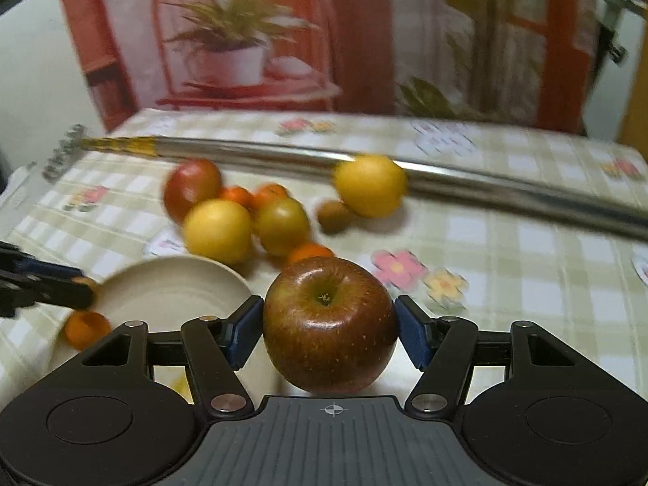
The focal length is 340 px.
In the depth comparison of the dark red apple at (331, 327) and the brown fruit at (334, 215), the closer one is the dark red apple.
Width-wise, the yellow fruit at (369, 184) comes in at 6.0 centimeters.
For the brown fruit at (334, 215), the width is 2.8 centimeters.
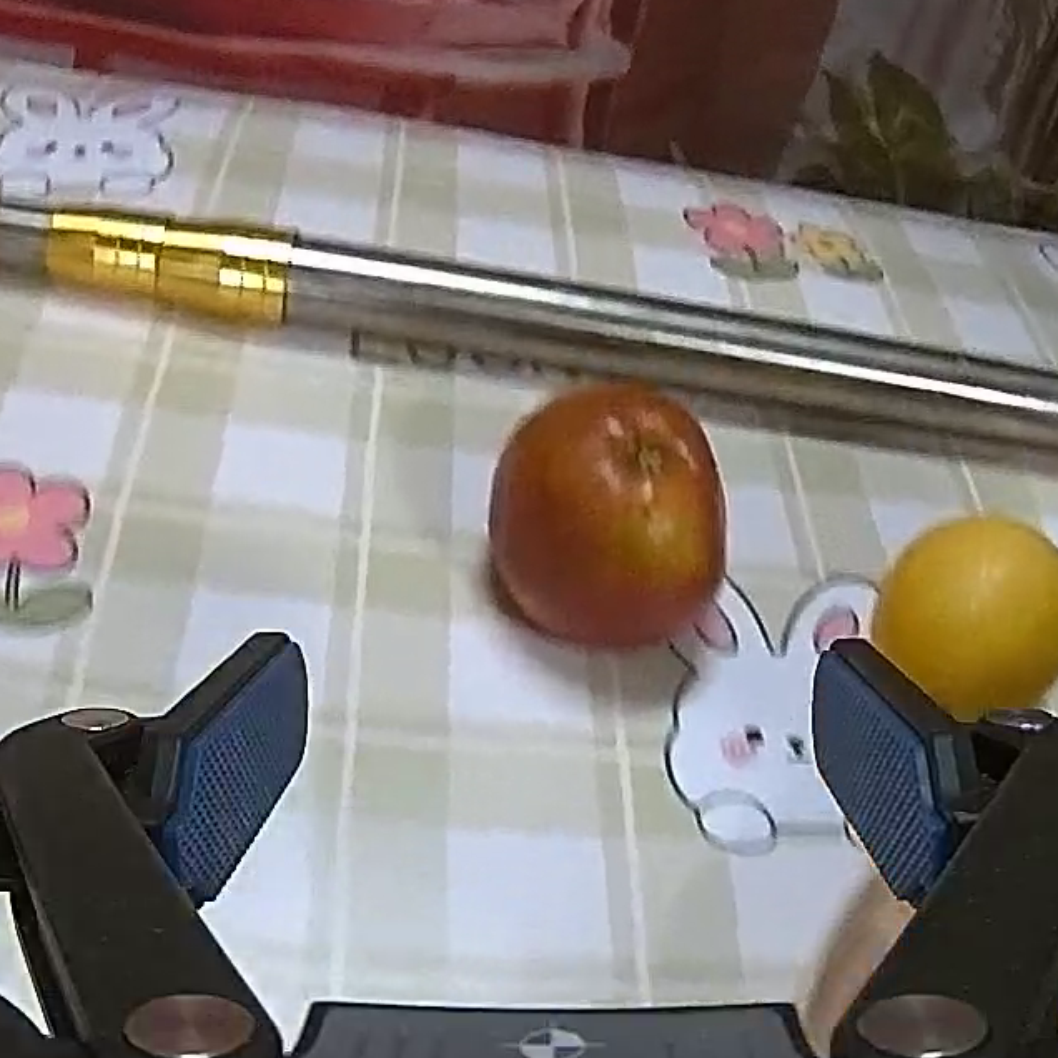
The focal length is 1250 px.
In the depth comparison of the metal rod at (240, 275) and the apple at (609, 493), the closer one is the apple.
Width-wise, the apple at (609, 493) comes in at 5.7 centimeters.
